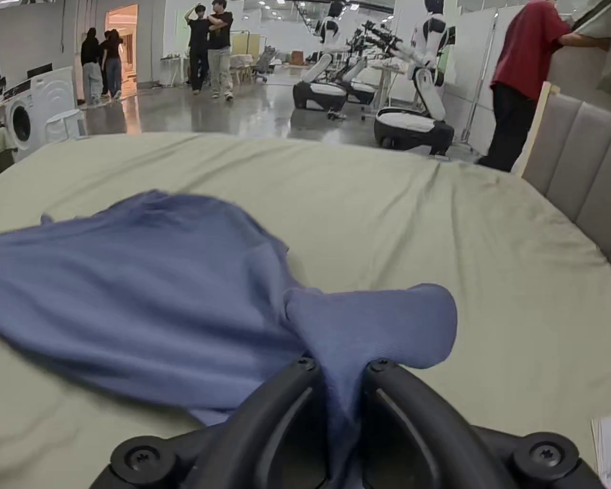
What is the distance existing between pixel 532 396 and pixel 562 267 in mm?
323

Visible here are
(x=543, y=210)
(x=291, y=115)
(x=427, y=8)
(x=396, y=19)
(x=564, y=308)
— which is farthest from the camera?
(x=396, y=19)

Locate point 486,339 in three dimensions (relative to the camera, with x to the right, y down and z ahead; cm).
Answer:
(20.3, 11.3, 25.2)

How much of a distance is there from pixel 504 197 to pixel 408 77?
2055 millimetres

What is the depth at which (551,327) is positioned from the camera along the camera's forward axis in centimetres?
25.4

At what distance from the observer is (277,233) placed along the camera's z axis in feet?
1.29

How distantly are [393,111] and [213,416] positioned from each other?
2.68 m

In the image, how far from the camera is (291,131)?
257.2cm

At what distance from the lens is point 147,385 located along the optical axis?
15.4 centimetres

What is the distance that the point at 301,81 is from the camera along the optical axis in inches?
131.12

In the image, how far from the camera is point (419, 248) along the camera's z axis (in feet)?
1.26

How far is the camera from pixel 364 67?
13.330 ft

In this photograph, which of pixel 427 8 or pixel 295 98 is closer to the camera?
pixel 427 8

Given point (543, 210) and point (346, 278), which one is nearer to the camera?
point (346, 278)

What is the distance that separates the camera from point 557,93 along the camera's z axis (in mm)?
534

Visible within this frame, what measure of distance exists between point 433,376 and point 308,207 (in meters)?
0.33

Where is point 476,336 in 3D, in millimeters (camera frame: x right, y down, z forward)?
(191, 109, 257)

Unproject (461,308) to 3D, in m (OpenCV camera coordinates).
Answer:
(0.190, 0.081, 0.292)

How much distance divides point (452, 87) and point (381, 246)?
377.5 cm

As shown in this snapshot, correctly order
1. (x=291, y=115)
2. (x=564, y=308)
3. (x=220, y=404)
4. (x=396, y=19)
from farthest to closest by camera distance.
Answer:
(x=396, y=19), (x=291, y=115), (x=564, y=308), (x=220, y=404)

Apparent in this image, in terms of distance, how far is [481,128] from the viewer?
7.893 feet

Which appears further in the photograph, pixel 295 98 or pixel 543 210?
pixel 295 98

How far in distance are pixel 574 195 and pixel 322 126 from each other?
2.66 m
